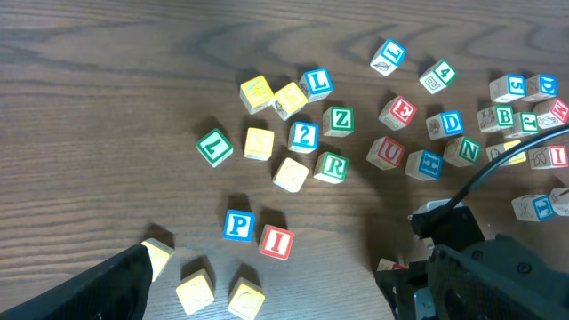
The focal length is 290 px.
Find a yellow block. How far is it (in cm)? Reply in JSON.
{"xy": [194, 292], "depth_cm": 29.1}
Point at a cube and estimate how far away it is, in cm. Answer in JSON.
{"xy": [397, 112], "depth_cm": 36.9}
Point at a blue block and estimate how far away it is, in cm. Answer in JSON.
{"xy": [240, 219], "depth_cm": 31.1}
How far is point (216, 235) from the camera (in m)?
0.332
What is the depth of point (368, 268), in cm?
36.2
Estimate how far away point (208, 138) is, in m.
0.317
